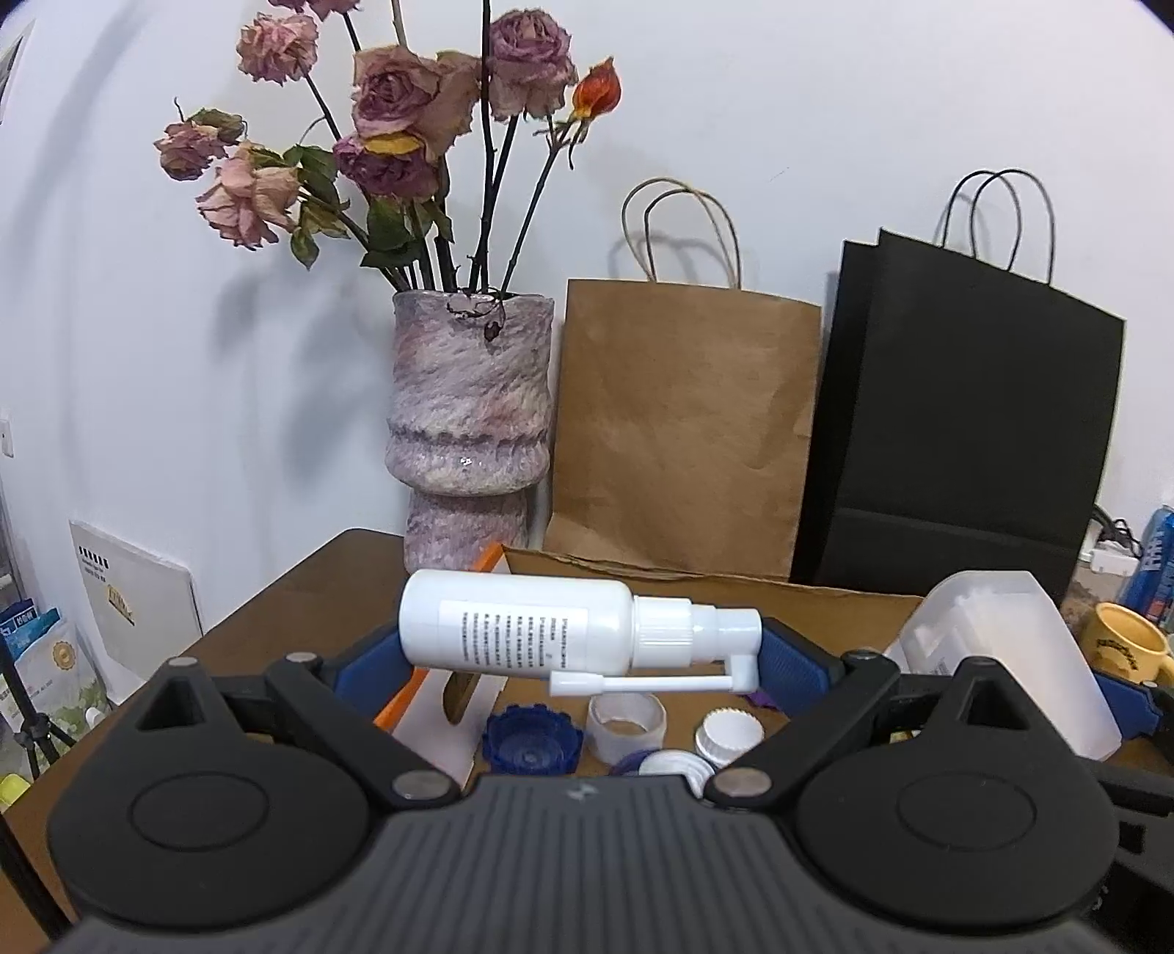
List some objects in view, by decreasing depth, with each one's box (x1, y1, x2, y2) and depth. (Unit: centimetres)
brown paper bag: [544, 180, 820, 577]; 41.2 cm
stone flower vase: [386, 291, 553, 572]; 37.5 cm
cardboard box: [495, 549, 1174, 776]; 36.6 cm
black paper bag: [792, 232, 1123, 602]; 32.5 cm
clear tape roll: [585, 693, 666, 766]; 30.2 cm
dried pink rose: [153, 119, 226, 181]; 30.0 cm
white plastic cap: [695, 708, 765, 768]; 28.8 cm
blue plastic cap: [482, 704, 583, 776]; 27.3 cm
dried pink rose: [333, 135, 440, 200]; 27.1 cm
dried pink rose: [197, 140, 299, 249]; 26.0 cm
dried pink rose: [489, 9, 577, 121]; 23.5 cm
dried pink rose: [352, 45, 480, 161]; 22.7 cm

